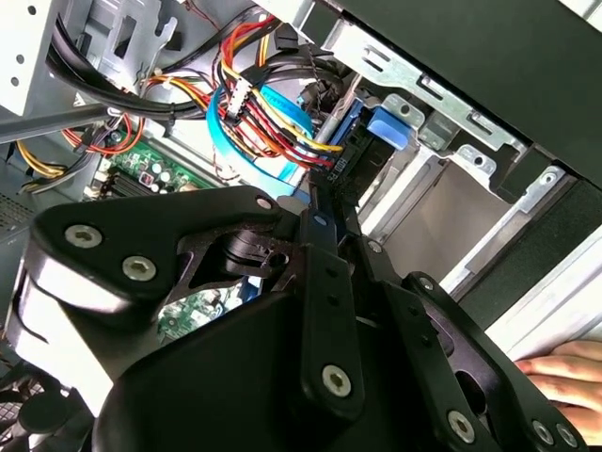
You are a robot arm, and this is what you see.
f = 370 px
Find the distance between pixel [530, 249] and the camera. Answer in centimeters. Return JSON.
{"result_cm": 14.5}
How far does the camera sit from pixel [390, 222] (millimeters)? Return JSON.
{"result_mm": 330}
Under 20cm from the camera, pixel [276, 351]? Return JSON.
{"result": true}
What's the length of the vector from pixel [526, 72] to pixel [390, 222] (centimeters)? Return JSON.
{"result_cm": 21.3}
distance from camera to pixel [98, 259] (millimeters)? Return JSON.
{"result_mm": 67}
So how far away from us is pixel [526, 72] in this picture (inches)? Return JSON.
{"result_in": 4.8}
